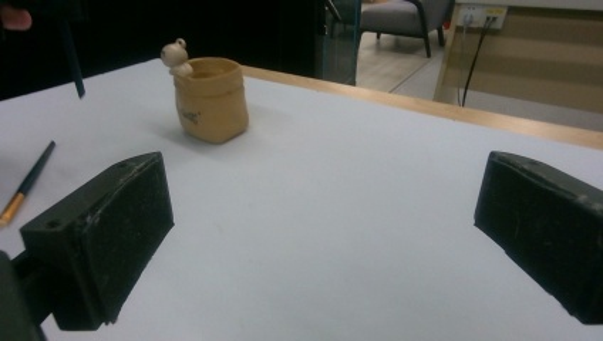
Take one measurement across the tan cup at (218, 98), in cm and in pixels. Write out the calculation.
Physical size: about 7.6 cm
Edges: (176, 105), (244, 95)
Size in pixels = sqrt((244 - 176)^2 + (105 - 95)^2) = 69 px
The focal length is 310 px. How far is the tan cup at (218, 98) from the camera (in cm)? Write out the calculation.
Depth = focal length * physical size / size in pixels = 310 * 7.6 / 69 = 34.1 cm
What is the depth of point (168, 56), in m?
0.319
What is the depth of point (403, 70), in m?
2.773
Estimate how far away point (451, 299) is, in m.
0.190
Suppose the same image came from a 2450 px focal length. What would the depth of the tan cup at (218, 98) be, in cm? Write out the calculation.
Depth = focal length * physical size / size in pixels = 2450 * 7.6 / 69 = 269.9 cm
